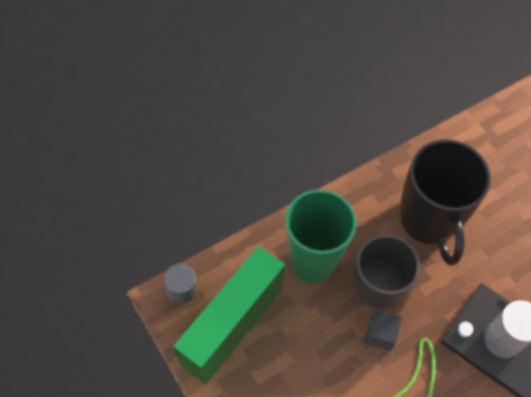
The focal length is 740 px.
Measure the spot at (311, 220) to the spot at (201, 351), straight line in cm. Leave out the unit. 19.4
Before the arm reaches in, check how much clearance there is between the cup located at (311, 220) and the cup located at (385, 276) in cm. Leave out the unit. 1.5
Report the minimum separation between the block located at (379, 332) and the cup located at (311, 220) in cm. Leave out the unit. 6.4
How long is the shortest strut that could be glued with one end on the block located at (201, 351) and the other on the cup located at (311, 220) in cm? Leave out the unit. 1.6
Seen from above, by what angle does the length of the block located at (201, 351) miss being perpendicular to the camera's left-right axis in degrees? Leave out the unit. 35
